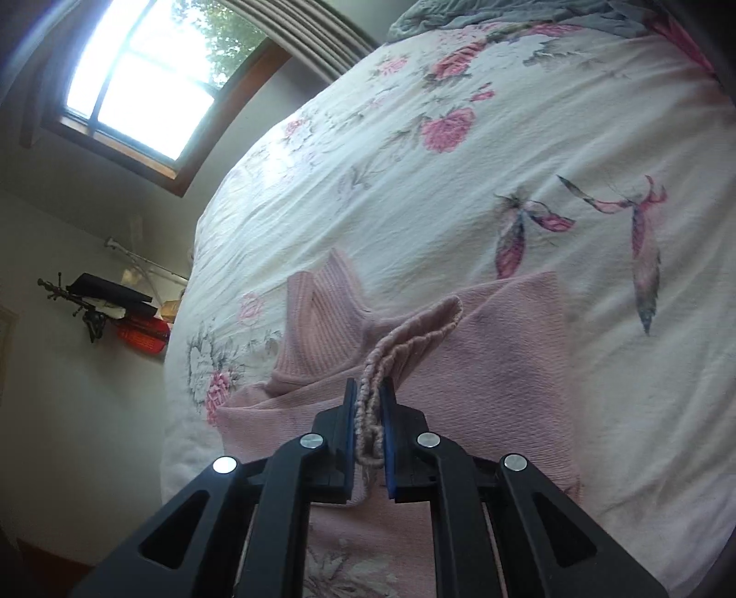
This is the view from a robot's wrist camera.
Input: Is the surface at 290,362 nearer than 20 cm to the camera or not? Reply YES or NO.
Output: NO
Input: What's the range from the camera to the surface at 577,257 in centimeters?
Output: about 16.9 cm
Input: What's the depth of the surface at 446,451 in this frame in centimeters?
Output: about 7.4 cm
